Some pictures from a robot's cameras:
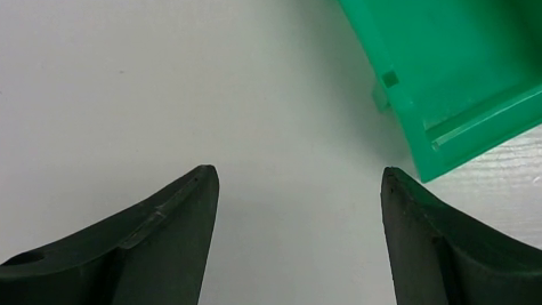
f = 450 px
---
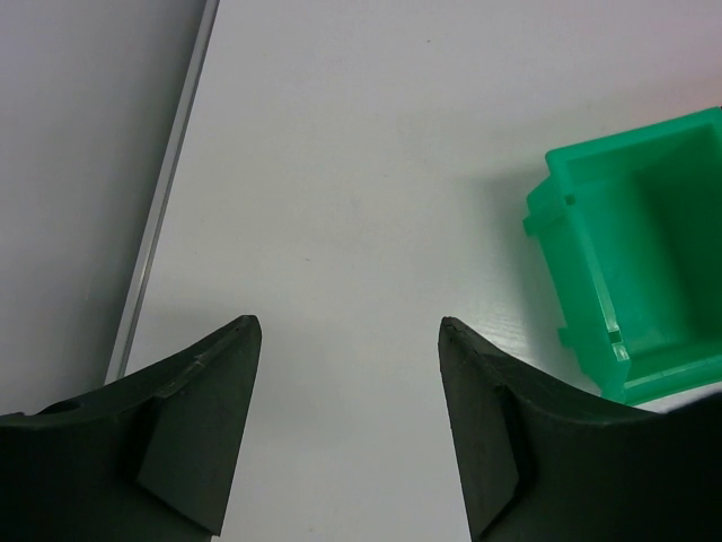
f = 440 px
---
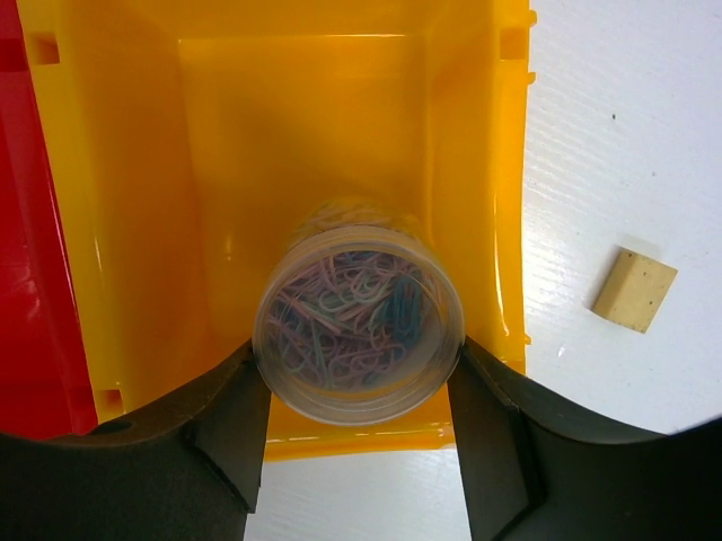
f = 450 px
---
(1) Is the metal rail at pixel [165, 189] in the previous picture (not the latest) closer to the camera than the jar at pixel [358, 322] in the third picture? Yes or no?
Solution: No
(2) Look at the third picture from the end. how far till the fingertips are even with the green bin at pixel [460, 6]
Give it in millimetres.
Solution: 164 millimetres
